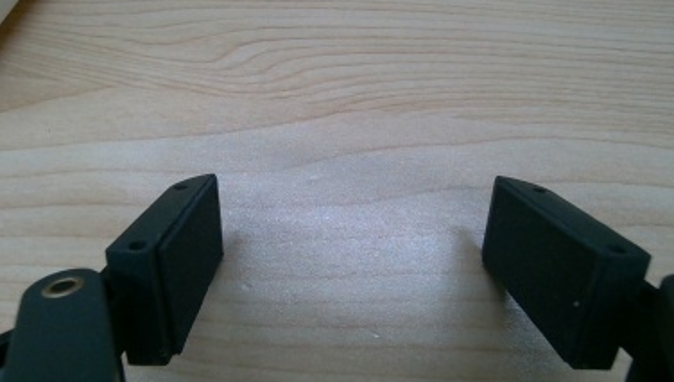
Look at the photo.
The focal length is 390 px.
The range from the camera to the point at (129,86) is 5.0 inches.
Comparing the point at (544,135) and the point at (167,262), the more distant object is the point at (544,135).
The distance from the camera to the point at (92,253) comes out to 4.0 inches.
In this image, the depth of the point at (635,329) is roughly 2.5 inches.
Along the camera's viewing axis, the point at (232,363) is 3.6 inches out.
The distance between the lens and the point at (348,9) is 5.9 inches.
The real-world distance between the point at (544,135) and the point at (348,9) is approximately 3.3 inches.
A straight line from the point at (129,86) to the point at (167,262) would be 3.5 inches long.
